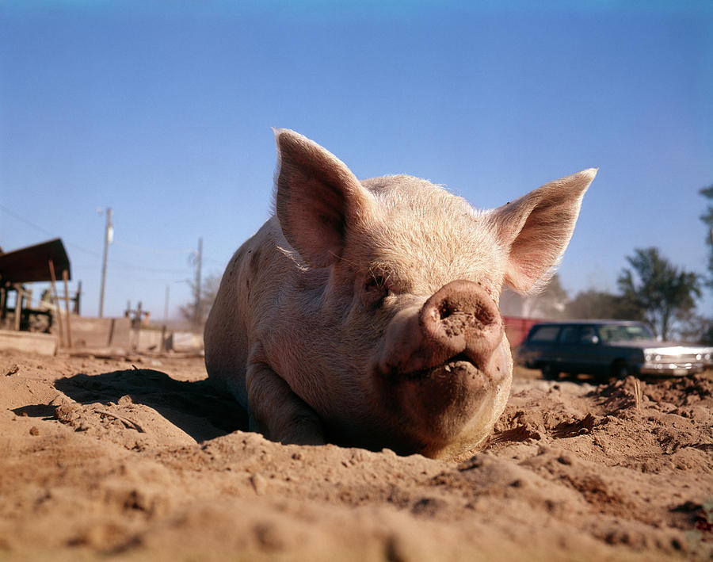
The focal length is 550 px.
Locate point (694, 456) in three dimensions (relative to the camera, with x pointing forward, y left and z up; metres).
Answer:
(3.18, -1.95, -1.01)

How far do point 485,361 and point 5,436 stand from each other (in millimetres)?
2338

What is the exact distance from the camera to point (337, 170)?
3.53m

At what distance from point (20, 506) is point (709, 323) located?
133ft

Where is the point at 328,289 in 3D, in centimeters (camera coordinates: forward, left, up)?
(363, 18, -6)

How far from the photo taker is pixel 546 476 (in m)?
2.21

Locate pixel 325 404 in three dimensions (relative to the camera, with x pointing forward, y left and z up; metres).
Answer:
(3.36, 0.19, -0.75)

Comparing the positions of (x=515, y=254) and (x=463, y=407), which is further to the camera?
(x=515, y=254)

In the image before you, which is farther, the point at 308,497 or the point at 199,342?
the point at 199,342

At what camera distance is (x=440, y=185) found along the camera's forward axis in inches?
172

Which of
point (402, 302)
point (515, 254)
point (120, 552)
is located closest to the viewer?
point (120, 552)

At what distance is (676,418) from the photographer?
4.57 meters

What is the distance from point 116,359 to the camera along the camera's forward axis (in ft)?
30.2

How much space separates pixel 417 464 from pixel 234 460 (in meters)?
0.78

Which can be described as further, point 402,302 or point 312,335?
point 312,335

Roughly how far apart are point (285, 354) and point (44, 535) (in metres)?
2.28

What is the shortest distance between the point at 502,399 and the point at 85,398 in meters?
3.13

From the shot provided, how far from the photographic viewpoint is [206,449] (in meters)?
2.44

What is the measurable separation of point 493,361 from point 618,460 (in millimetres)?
1234

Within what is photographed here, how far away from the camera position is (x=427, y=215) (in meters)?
3.48

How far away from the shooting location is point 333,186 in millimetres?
3656

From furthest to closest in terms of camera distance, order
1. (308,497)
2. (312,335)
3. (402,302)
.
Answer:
1. (312,335)
2. (402,302)
3. (308,497)

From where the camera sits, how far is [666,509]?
205cm
